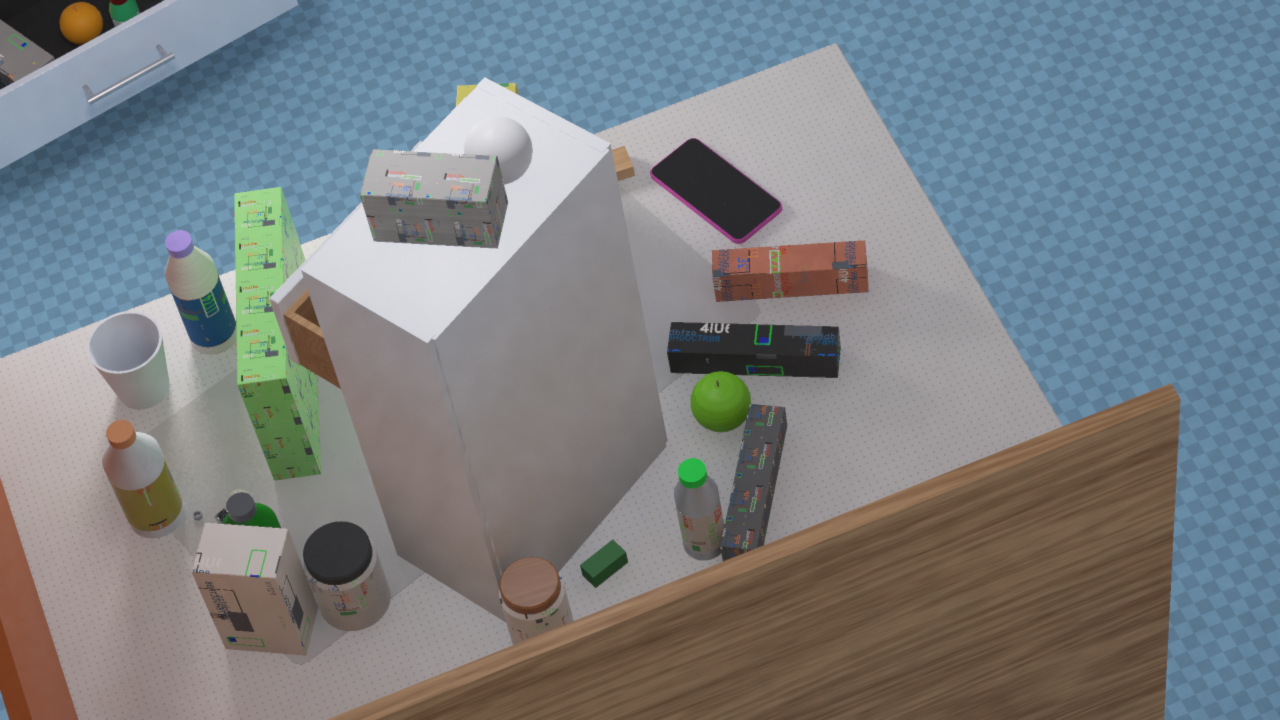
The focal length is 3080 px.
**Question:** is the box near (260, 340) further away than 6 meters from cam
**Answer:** nope

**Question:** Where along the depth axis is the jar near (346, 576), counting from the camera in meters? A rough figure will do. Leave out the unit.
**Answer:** 3.2

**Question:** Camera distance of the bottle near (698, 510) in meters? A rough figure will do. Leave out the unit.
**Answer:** 3.3

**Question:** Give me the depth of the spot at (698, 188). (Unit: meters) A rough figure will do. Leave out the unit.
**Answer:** 3.6

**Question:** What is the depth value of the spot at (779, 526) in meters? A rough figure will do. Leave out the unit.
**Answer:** 3.4

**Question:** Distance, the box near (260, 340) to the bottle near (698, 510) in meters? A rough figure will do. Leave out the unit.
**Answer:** 0.5

